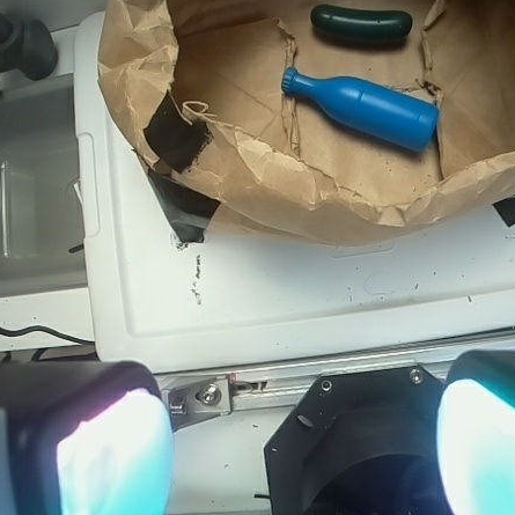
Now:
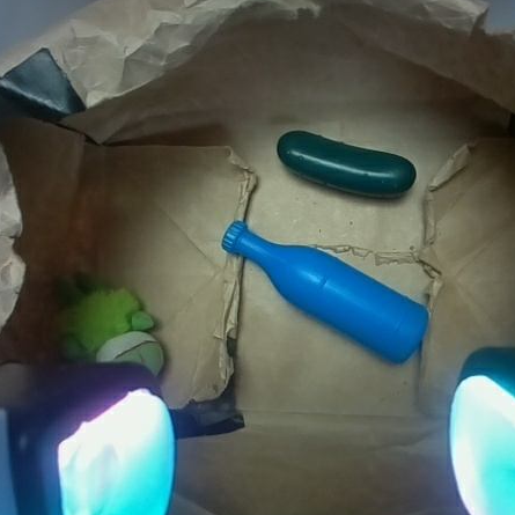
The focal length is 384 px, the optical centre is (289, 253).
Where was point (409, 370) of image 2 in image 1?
[429, 164]
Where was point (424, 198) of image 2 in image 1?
[419, 42]
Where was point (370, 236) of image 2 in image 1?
[385, 76]
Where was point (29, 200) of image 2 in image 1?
hidden
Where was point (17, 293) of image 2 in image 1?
[174, 67]
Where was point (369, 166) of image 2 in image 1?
[379, 17]
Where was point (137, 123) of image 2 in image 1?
[200, 15]
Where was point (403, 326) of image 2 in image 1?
[422, 115]
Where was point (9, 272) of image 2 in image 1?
[168, 54]
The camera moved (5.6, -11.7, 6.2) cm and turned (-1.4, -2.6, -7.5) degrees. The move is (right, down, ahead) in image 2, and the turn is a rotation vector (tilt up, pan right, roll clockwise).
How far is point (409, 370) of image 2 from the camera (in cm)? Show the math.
Same point in image 1: (429, 164)
Lens distortion: small
Corrected for the turn = (429, 164) rotated by (1.4, 2.6, 7.5) degrees = (461, 173)
Parallax in y = 173 − 370 = -197 px
Pixels from centre = 173 − 253 = -80 px
Depth = (focal length × move down − pixels from centre × move ahead) ÷ parallax = (384 × (-11.7) − (-80) × 6.2) ÷ (-197) = (-4492.8 − (-496)) ÷ (-197) = -3996.8 ÷ (-197) = 20.3 cm
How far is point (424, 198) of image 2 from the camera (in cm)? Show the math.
Same point in image 1: (419, 42)
Lens distortion: too large to triangulate
Depth ≈ 20.1 cm
